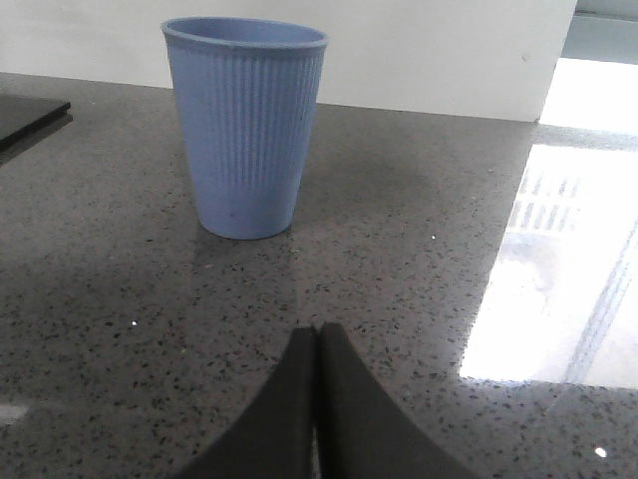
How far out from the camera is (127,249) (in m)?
0.261

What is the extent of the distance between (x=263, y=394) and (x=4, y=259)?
0.729ft

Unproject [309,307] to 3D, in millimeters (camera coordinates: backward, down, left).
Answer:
(-232, 37, 6)

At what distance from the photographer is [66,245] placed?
0.260 metres

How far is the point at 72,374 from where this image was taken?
0.609 feet

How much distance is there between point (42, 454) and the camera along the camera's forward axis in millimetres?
157

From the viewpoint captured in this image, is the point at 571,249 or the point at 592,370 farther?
the point at 571,249

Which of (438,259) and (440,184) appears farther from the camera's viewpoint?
(440,184)

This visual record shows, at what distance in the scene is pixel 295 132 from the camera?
25.1 cm

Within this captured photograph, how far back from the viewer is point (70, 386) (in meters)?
0.181

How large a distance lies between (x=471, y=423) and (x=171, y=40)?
0.205 m

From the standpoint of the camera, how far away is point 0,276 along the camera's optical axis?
233 millimetres

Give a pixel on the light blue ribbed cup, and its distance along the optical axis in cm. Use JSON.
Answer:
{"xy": [244, 124], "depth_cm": 23.6}

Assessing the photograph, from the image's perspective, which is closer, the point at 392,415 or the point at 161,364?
the point at 392,415

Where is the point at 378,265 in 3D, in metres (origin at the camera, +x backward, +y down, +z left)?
(-0.269, 0.020, -0.031)

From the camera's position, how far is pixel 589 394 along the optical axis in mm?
201

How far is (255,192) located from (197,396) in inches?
4.48

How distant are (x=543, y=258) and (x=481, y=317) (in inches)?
3.23
